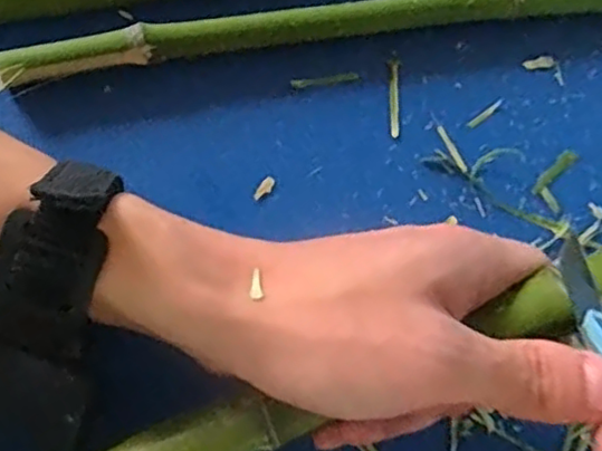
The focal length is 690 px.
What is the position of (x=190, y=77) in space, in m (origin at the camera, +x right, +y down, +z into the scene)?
(-0.053, -0.071, 0.321)

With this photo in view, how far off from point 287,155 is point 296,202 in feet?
0.075

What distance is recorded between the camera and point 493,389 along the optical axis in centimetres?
23.3

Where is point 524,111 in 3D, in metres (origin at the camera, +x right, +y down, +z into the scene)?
(0.106, -0.058, 0.360)

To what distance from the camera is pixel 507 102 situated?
1.179 ft

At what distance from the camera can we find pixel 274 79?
0.333 meters

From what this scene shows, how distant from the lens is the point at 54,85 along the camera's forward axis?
0.300 m

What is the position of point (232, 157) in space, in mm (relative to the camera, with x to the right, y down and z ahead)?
(-32, -32, 321)

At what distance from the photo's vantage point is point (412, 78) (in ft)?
1.147

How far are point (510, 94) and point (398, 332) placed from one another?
0.182 m

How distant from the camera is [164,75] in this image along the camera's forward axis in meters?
0.317

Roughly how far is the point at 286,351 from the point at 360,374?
0.023 meters

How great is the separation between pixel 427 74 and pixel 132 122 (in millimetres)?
148

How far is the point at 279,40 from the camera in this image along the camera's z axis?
13.12 inches

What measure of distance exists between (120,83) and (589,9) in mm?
241

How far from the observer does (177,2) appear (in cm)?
33.5

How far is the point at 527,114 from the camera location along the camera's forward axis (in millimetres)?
360

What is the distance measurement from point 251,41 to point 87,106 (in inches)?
3.39
